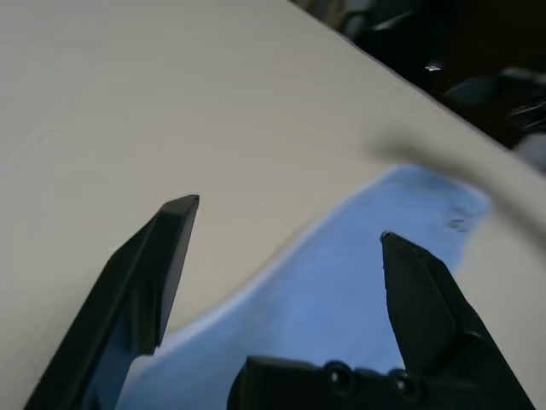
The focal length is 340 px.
How distant is the spot at (150, 280) from the spot at (470, 322)? Give it in cm. Roughly is fine.

8cm

From the camera, how far is the spot at (310, 348)? Give it in cm. Roughly is fine.

24cm

Give me the depth of the spot at (431, 337). Give it in cm. Roughly is fine.

9cm

What's the distance from my viewpoint to the spot at (150, 280)? Give it in cm. Roughly is fine.

8cm

Would the spot at (470, 322) be more than 17cm from the camera in this shot? Write 1 for yes and 0 for no.

0

Distance of the spot at (431, 337) relative to the spot at (165, 193)? Give it in cm. Roughly is fine.

25cm

Distance from camera: which is greater, the spot at (395, 383) or the spot at (165, 193)?

the spot at (165, 193)

